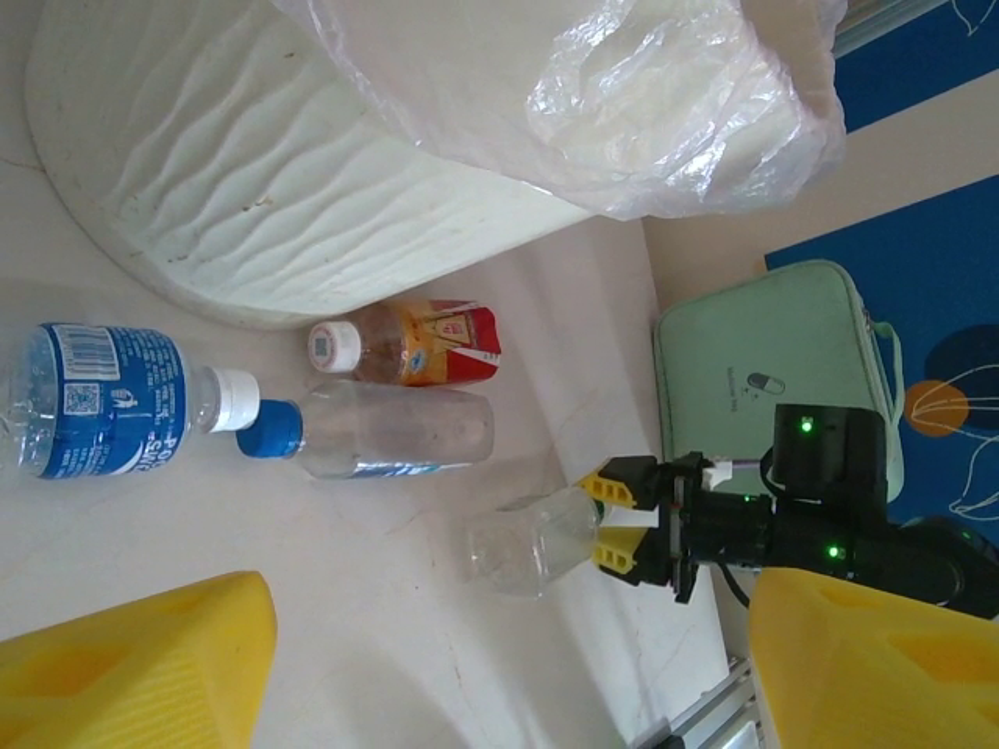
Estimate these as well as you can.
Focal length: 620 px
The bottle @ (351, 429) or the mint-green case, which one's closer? bottle
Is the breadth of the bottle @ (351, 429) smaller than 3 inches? Yes.
